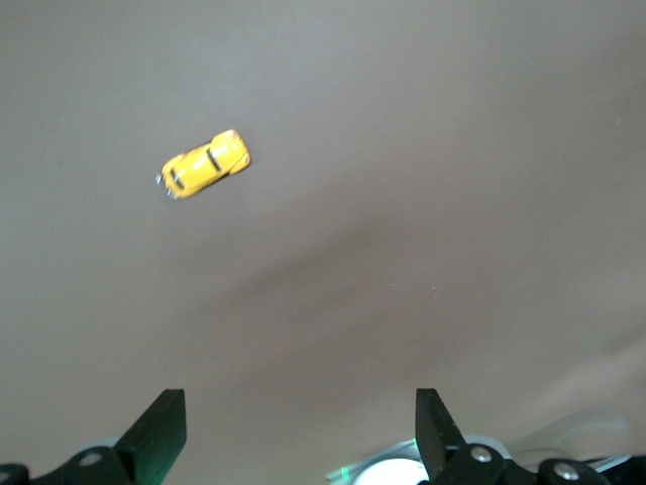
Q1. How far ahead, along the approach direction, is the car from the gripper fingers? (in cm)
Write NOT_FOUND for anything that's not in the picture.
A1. 30.5cm forward.

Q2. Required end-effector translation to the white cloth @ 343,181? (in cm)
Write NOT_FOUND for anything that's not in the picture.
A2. NOT_FOUND

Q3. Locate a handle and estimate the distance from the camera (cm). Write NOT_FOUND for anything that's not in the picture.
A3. NOT_FOUND

